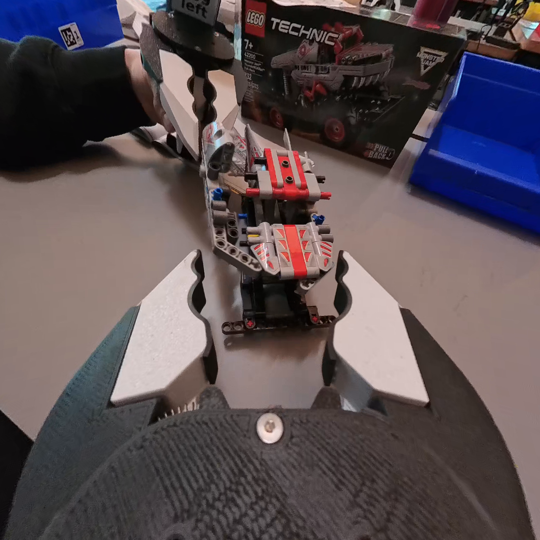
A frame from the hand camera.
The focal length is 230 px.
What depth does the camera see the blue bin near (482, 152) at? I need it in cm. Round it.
Estimated at 40 centimetres.
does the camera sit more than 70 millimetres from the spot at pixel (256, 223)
yes
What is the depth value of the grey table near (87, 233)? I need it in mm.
217 millimetres.
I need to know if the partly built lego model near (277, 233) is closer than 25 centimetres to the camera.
yes
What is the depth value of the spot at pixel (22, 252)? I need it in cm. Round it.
Maybe 20 centimetres.
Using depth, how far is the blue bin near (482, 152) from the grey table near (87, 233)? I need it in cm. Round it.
61 centimetres
